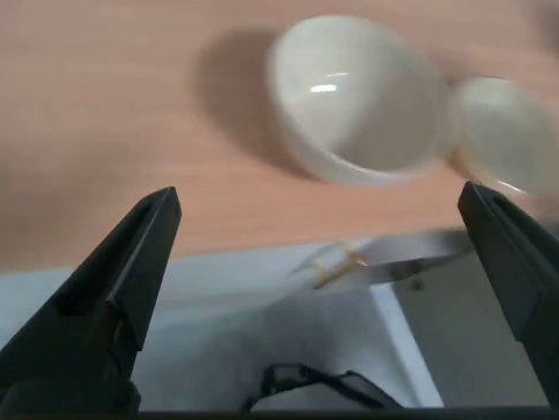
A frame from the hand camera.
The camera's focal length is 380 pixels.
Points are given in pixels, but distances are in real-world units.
**Measure how far point (469, 350) and point (526, 64) are from each other. Round it. Reply in plain English.**
Estimated: 62 centimetres.

**Measure how far point (125, 274) and point (393, 116) are from each other. Round it. Reply in plain English.**
Estimated: 30 centimetres.

**Measure how far point (256, 376) and point (257, 372) are from each other. Round it. Reply in plain English.**
Estimated: 1 centimetre.

**please estimate depth for point (269, 329)
Round it. Reply in plain English.**
About 104 centimetres.

**Along the viewing direction, how far away is point (256, 376)? Round it. Reply in plain English.**
Looks like 99 centimetres.

**Which is farther away in this picture, point (469, 350) or point (526, 64)? Reply in plain English.**
That's point (469, 350).

**Which sits closer to the camera, point (125, 274) or point (393, 116), in this frame? Reply in plain English.**
Going with point (125, 274).

